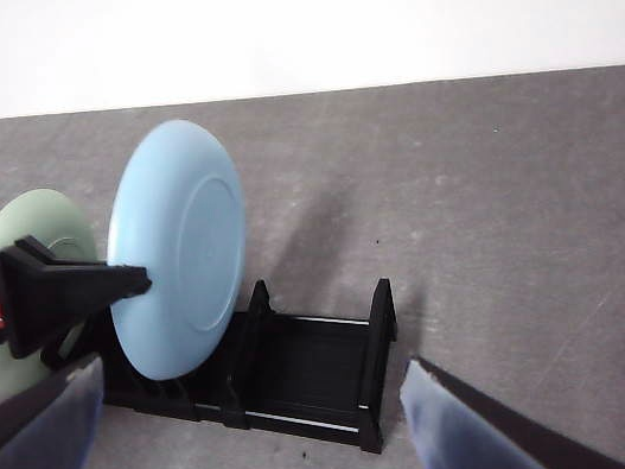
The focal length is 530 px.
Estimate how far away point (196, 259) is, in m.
0.402
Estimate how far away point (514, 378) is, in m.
0.441
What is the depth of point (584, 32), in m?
0.636
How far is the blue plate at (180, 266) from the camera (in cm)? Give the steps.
Physical size ≈ 19.4 cm
Edges: (176, 120), (176, 378)
Size in the image = 378 - 120 = 258 px
Depth = focal length × physical size / size in the image = 530 × 19.4 / 258 = 39.9 cm
